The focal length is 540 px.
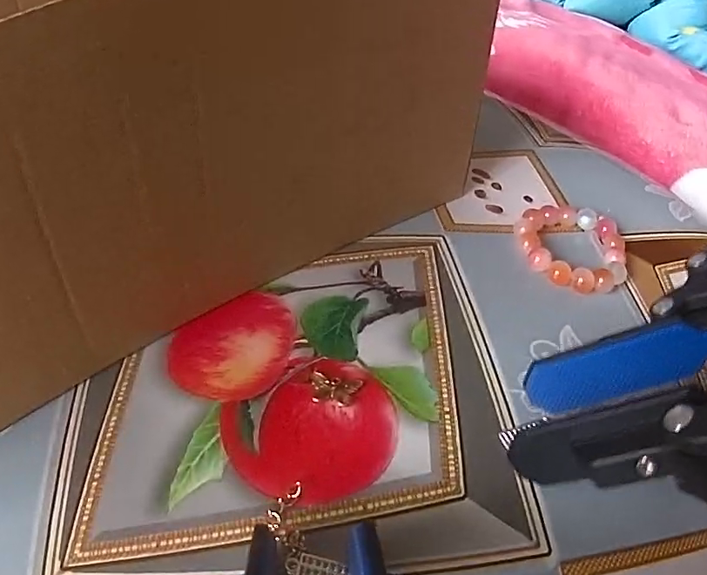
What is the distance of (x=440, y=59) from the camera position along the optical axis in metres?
0.18

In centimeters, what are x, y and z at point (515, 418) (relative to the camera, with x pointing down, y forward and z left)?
(3.7, 15.1, -4.9)

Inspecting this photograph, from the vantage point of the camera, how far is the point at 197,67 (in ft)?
0.39

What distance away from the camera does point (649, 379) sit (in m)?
0.13

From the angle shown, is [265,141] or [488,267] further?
[488,267]

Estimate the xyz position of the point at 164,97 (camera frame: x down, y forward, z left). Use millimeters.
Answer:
(-48, 119, 43)

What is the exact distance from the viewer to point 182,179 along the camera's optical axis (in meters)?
0.14

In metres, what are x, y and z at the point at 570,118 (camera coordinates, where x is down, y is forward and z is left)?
(-0.130, 0.357, -0.157)

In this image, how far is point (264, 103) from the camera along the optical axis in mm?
141

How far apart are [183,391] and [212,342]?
2.0 centimetres

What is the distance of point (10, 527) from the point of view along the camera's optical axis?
0.11 metres

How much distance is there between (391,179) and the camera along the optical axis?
0.20 metres

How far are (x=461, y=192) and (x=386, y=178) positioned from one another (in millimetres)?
58

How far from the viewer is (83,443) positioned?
13.4cm

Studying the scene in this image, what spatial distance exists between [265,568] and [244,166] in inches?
4.23

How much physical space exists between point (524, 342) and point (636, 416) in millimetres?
70

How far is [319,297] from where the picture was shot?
0.605 ft

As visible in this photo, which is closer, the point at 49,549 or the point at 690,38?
the point at 49,549

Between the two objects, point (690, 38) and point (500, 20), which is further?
point (690, 38)

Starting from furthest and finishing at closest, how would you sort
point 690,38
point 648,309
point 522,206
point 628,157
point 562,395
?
point 690,38 > point 628,157 > point 522,206 > point 648,309 > point 562,395

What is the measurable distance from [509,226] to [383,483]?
5.39 inches

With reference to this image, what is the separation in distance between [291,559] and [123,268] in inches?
3.55

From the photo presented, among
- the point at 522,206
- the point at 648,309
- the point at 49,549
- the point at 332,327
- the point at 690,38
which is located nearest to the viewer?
the point at 49,549
